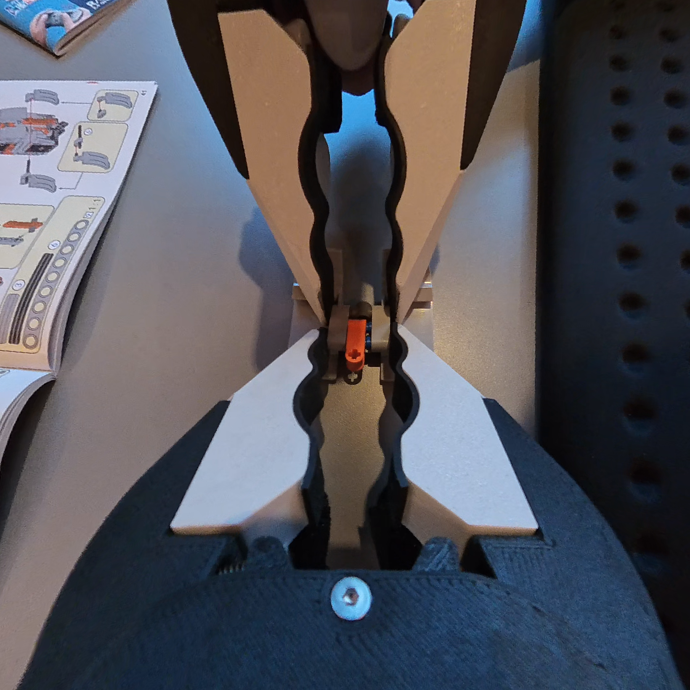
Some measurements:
distance pixel 54,34 and pixel 237,59
Answer in centimeters.

About 23.7 cm

distance pixel 518,90 and pixel 33,444
Answer in centimeters.

About 30.6 cm

distance pixel 570,547 and pixel 197,4
Answer in centimeters.

About 15.6 cm

How much more depth does pixel 33,444 have than pixel 197,4? Answer in centimeters.

About 5.8 cm

Which is further off, pixel 54,34 or pixel 60,436?

Pixel 54,34

Is pixel 237,59 farther from the camera than pixel 518,90?

No

Tell me how far into the scene pixel 570,547 sits, measured from the camera. Answer in centimeters.

About 5.6 cm

